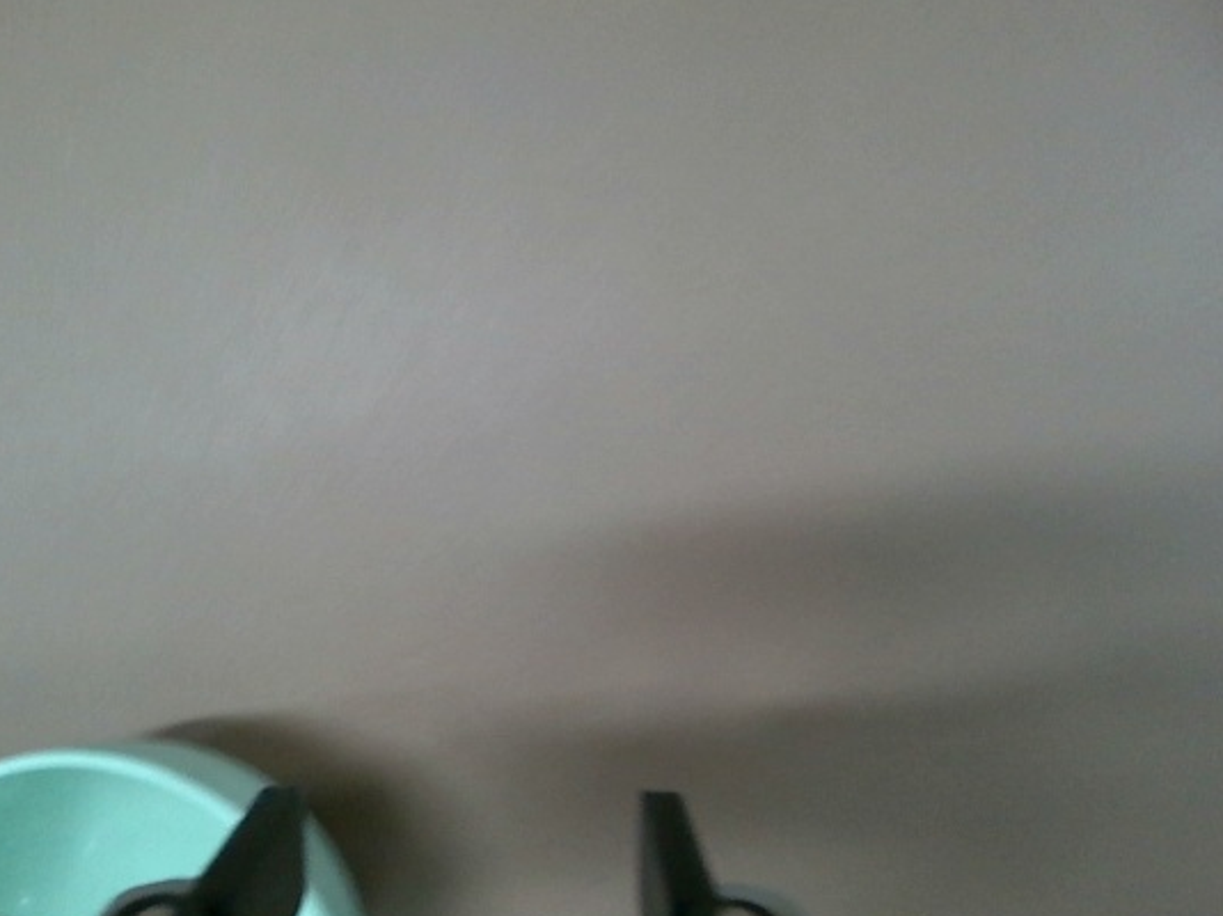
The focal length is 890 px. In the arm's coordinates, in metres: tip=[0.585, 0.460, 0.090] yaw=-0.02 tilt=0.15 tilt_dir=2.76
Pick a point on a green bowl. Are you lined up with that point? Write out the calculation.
Green bowl: at (37, 839)
Where the gripper would land: (538, 697)
Offset right in the picture ≈ -0.143 m
Offset up in the picture ≈ -0.039 m
Picture right, in the arm's axes = (cos(yaw), sin(yaw)) = (cos(-0.02), sin(-0.02)) = (1.000, -0.020)
Picture up, in the arm's axes = (-sin(yaw), cos(yaw)) = (0.020, 1.000)
Move = offset right · picture right + offset up · picture up = -0.143 · (1.000, -0.020) + (-0.039) · (0.020, 1.000) = (-0.144, -0.036) m
New position = tip + move = (0.585, 0.460) + (-0.144, -0.036) = (0.441, 0.424) m
Length of the move = √((-0.144)² + (-0.036)²) = 0.148 m
Lined up (within 0.02 m)? 0.148 ≥ 0.02, so no
